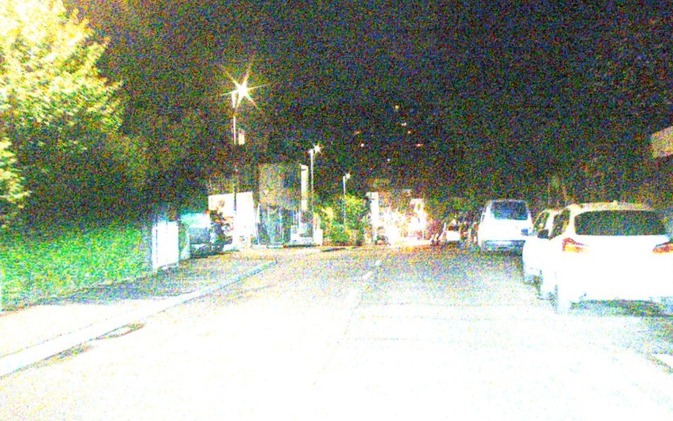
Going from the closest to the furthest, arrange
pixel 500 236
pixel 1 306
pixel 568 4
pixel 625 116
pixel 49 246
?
1. pixel 1 306
2. pixel 49 246
3. pixel 625 116
4. pixel 500 236
5. pixel 568 4

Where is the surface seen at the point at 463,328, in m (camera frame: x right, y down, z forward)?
(1.60, 1.40, 14.70)

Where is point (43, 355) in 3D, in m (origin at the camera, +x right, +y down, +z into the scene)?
(-3.28, 1.55, 13.45)

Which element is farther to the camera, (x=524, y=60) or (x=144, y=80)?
(x=524, y=60)

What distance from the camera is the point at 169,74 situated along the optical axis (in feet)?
93.7

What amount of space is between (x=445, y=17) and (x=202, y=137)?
14.2 meters

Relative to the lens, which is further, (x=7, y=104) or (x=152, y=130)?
(x=152, y=130)

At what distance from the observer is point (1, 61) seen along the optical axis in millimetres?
18535

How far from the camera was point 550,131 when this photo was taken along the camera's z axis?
4514 cm

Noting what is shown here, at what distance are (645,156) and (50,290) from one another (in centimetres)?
1762

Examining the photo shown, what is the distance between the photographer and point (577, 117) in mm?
35575

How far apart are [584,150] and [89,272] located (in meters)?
20.9

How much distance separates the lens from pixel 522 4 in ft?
135

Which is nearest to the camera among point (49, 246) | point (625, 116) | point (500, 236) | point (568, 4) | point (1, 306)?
point (1, 306)

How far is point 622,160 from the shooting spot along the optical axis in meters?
33.1

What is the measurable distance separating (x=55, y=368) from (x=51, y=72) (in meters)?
7.10

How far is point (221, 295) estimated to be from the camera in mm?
21509

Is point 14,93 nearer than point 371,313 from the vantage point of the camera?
No

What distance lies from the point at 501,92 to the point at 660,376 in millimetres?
39566

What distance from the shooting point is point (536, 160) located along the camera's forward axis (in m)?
55.0

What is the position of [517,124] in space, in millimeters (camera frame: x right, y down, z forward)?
(7681, -3463, 49460)

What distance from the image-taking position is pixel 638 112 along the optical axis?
33586mm

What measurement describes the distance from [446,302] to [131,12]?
13461mm
